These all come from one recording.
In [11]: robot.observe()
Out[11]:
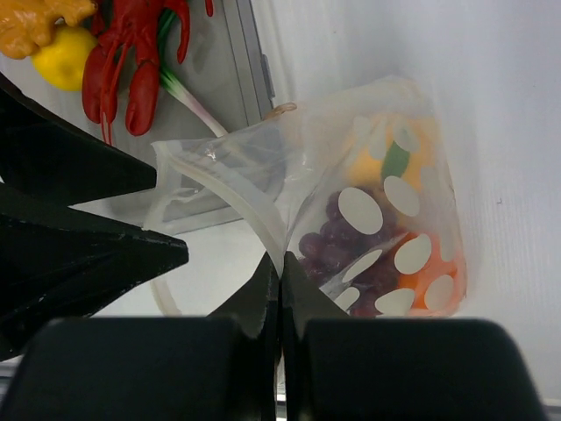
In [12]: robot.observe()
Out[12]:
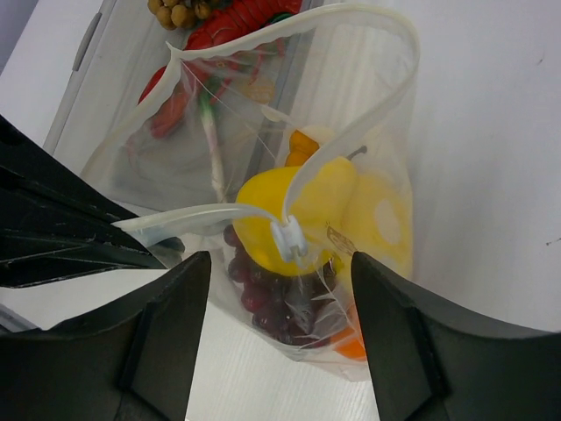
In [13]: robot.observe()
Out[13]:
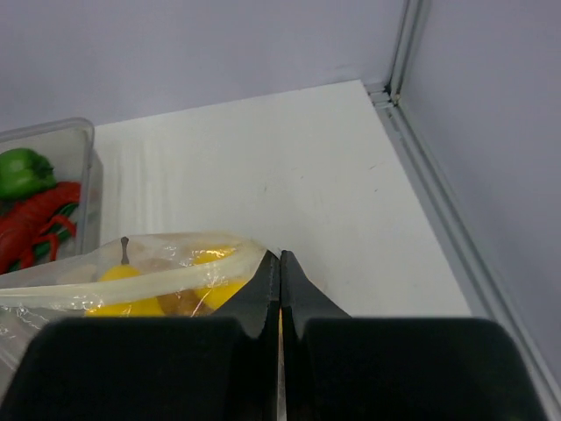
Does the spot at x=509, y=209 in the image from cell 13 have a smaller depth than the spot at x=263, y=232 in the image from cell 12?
No.
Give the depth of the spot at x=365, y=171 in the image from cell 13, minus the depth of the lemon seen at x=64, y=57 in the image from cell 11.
17.2 cm.
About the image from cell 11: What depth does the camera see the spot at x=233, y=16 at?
Around 38.0 cm.
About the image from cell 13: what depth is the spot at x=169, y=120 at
Around 63.8 cm.
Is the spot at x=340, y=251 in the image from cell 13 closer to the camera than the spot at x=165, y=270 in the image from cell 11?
No.
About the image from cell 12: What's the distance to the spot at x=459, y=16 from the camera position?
Around 39.6 cm.
